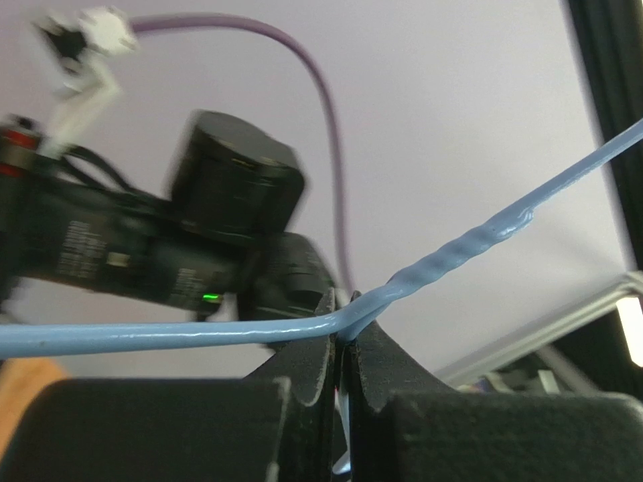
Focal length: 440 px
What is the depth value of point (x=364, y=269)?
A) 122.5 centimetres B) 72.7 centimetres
B
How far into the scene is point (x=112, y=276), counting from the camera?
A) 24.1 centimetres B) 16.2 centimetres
A
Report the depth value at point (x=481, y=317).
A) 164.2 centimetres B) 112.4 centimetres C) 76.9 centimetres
C
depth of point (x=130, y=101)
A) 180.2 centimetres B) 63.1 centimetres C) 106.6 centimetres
B
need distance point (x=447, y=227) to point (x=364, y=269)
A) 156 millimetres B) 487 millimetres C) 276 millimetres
A
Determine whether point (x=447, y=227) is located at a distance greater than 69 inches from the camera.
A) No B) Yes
A
